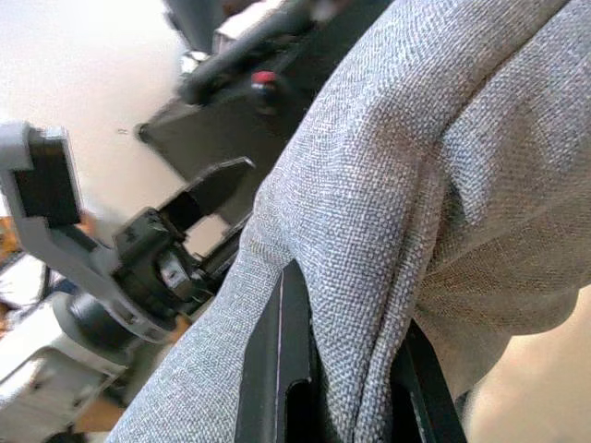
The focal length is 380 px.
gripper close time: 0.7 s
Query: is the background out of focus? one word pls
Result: Yes
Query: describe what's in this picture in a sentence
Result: A tilted close-up of folded grey fabric held at black gripper fingers, with a blurry robot arm and dark equipment behind it.
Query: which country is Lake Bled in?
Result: Slovenia
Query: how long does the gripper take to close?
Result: The gripper takes 0.7 s to close.
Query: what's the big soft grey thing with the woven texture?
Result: It's a piece of grey fabric, likely a towel or cloth.
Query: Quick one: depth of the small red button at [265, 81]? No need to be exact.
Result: About 14 inches from the camera.
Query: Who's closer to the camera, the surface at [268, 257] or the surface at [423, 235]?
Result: That would be the surface at [423, 235].
